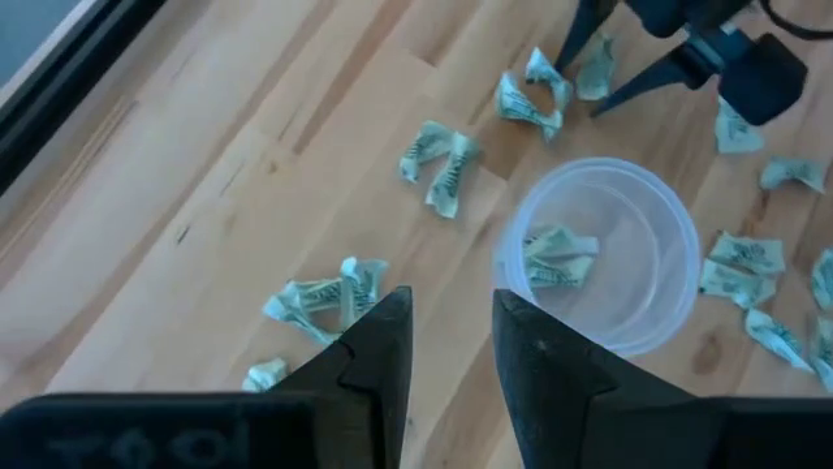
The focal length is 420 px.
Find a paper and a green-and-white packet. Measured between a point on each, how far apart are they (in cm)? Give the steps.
Paper: pixel (756, 254), depth ≈ 32.3 cm
Green-and-white packet: pixel (444, 190), depth ≈ 29.7 cm
Difference across the image ≈ 24.8 cm
Depth difference = 32.3 - 29.7 = 2.6 cm
Distance = √(difference across the image² + depth difference²) = √(24.8² + 2.6²) = 24.9 cm
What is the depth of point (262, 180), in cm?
29.0
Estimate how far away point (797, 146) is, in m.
0.346
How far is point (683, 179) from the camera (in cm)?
32.9
